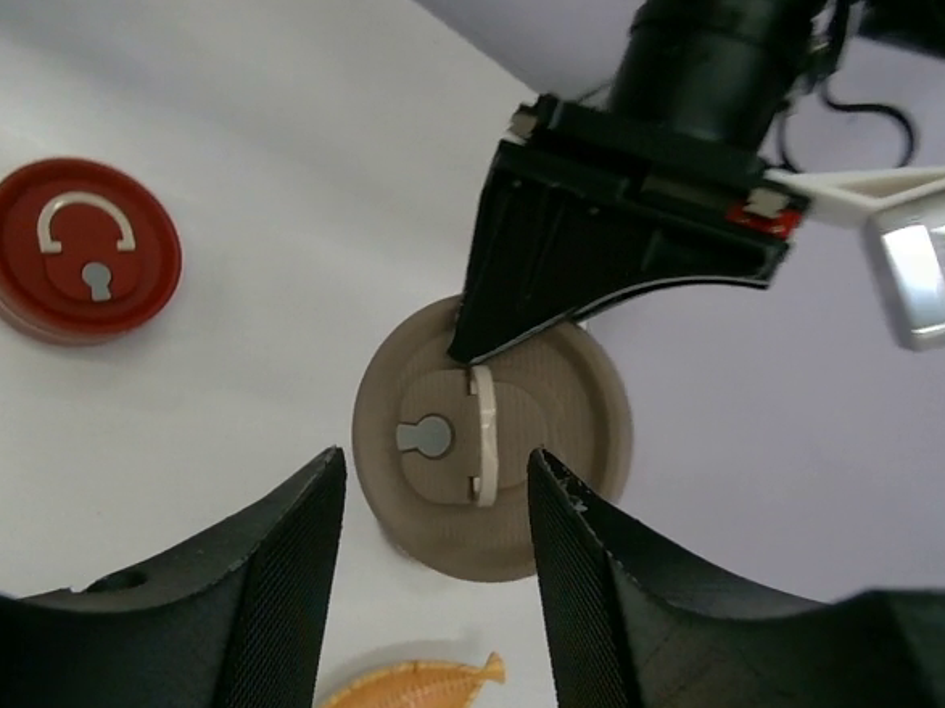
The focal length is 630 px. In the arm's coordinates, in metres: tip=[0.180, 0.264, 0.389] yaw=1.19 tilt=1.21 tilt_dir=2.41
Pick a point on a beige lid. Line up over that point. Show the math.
Beige lid: at (445, 433)
Where the gripper would land: (49, 485)
Gap right in the image: about 0.076 m
Gap up in the image: about 0.018 m
Image right, in the arm's axes = (cos(yaw), sin(yaw)) = (cos(1.19), sin(1.19)) = (0.372, 0.928)
Image up, in the arm's axes = (-sin(yaw), cos(yaw)) = (-0.928, 0.372)
Move = gap right * image right + gap up * image up = 0.076 * (0.372, 0.928) + 0.018 * (-0.928, 0.372) = (0.012, 0.077) m
Target = tip + move = (0.180, 0.264) + (0.012, 0.077) = (0.192, 0.341) m
Length of the move = sqrt(0.012^2 + 0.077^2) = 0.078 m
Lined up before moving (within 0.02 m)? 0.078 >= 0.02, so no
